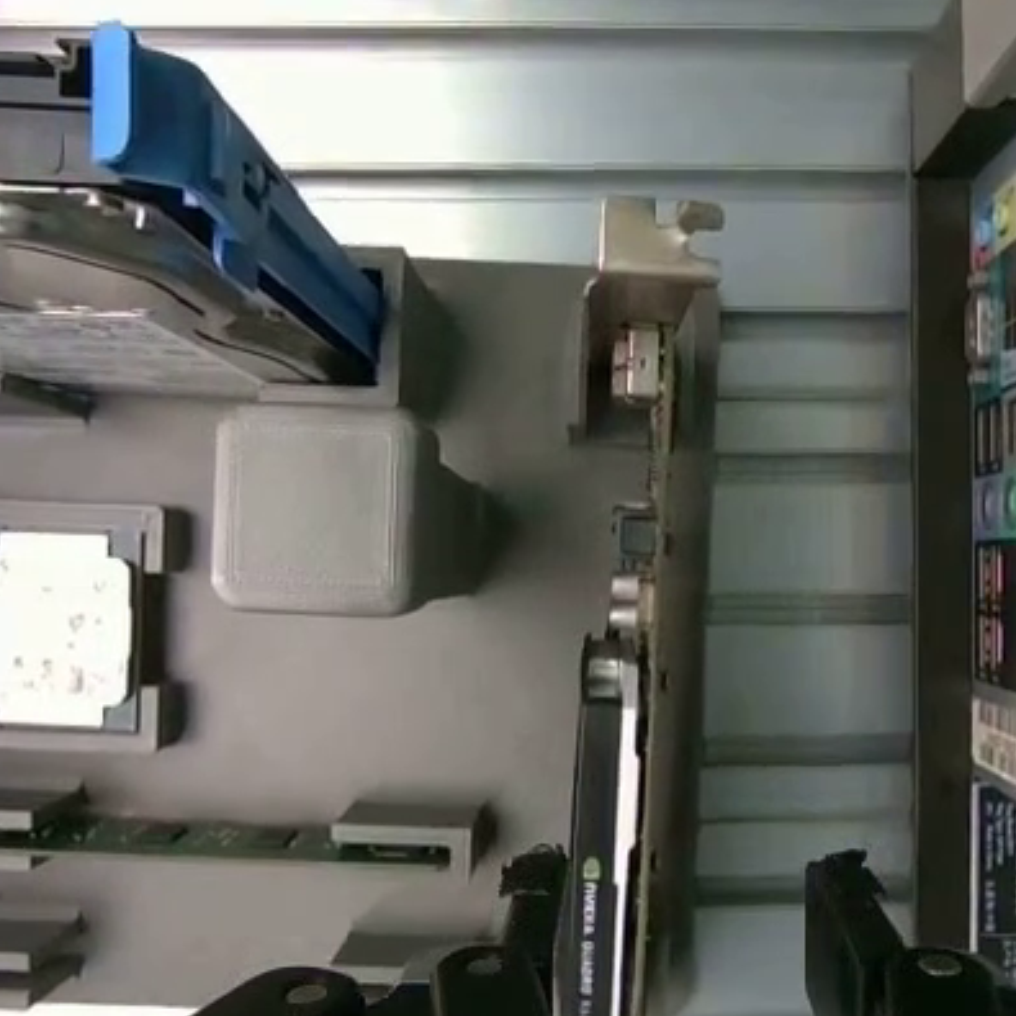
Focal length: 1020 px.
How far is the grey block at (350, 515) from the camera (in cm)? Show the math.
Physical size ≈ 2.8 cm
Opposite edges: (346, 612), (355, 409)
Apparent size = √((355 - 346)² + (612 - 409)²) = 203 px
Distance from the camera = focal length × physical size / apparent size = 1020 × 2.8 / 203 = 14.1 cm
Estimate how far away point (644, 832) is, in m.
0.21
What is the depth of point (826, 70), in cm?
28.1
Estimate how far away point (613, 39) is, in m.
0.28
